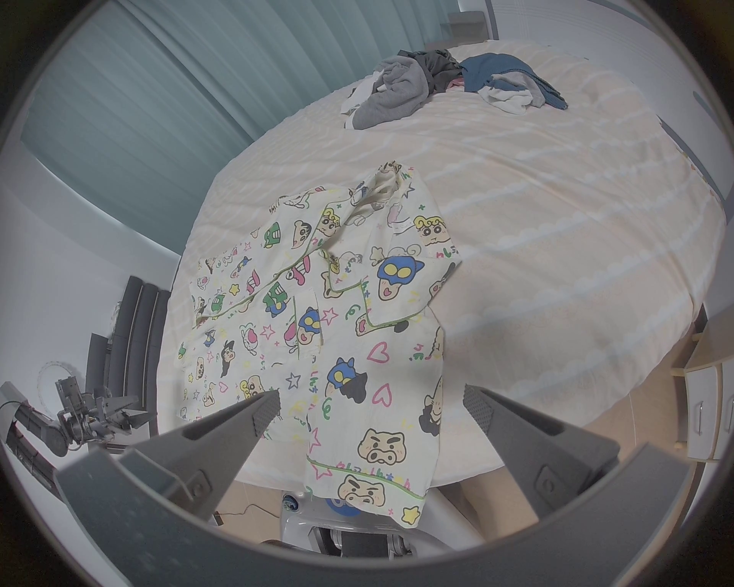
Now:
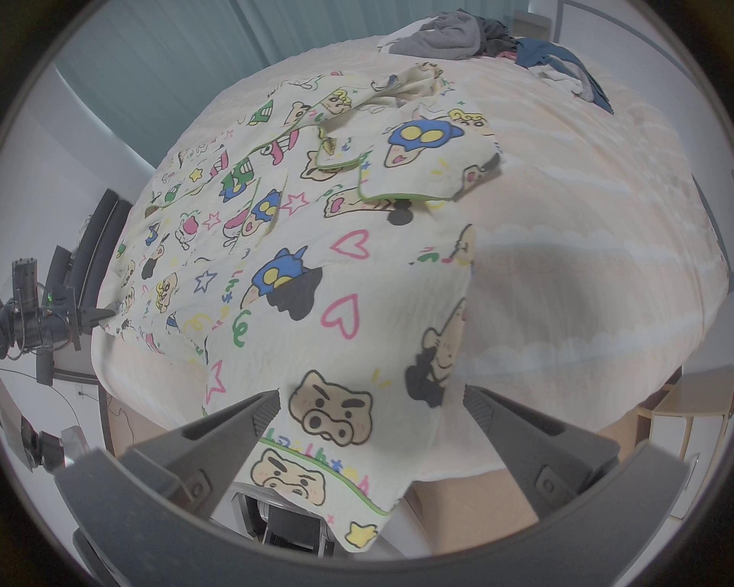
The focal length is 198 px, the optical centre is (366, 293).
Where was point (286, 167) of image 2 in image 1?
[310, 288]
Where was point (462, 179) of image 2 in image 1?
[430, 293]
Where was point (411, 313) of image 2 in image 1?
[413, 388]
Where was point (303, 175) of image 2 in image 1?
[325, 295]
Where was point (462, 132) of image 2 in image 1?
[423, 263]
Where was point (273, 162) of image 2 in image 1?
[299, 284]
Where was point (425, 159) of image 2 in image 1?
[403, 293]
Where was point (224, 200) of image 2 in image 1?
[272, 315]
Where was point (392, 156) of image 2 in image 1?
[382, 288]
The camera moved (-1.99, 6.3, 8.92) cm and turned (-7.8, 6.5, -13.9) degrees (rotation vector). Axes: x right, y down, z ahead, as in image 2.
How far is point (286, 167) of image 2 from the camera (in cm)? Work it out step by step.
Match in image 1: (310, 288)
Lens distortion: too large to triangulate
Depth ≈ 16.7 cm
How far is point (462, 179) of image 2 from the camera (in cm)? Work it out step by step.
Match in image 1: (430, 293)
Lens distortion: too large to triangulate
Depth ≈ 11.3 cm
